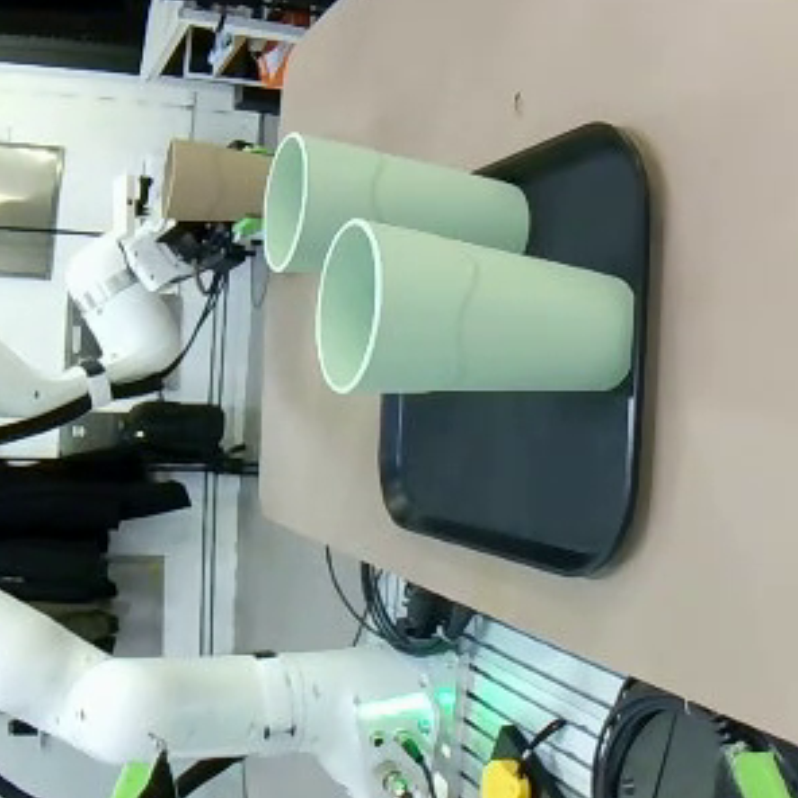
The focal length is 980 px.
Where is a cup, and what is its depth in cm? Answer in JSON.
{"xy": [324, 181], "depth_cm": 54.5}
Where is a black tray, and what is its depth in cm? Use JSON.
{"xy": [510, 475], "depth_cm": 64.2}
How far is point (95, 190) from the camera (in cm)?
399.3
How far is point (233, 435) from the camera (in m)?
4.41
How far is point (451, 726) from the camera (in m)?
1.01
